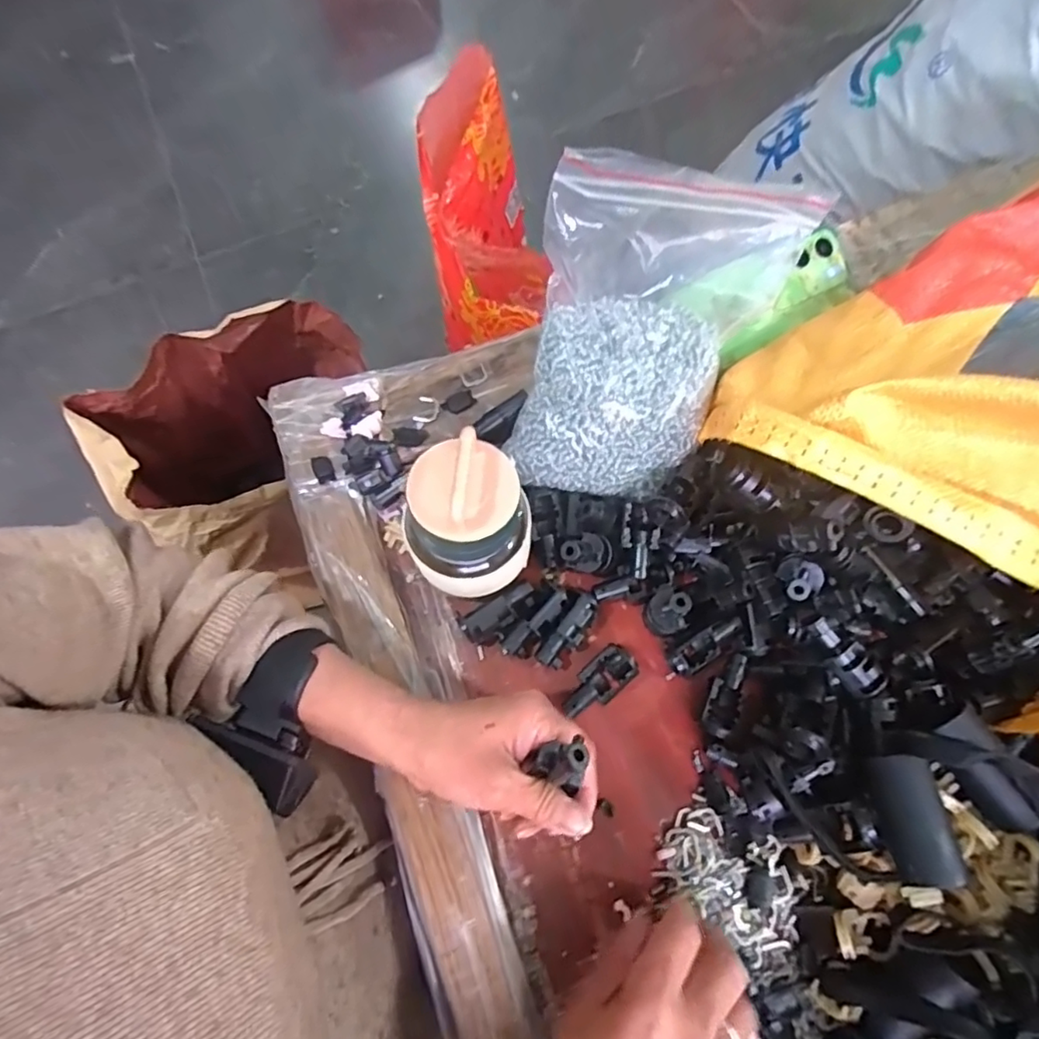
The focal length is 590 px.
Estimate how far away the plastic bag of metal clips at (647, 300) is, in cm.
35.5
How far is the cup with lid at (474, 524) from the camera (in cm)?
34.9
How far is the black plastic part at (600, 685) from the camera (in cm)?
38.0
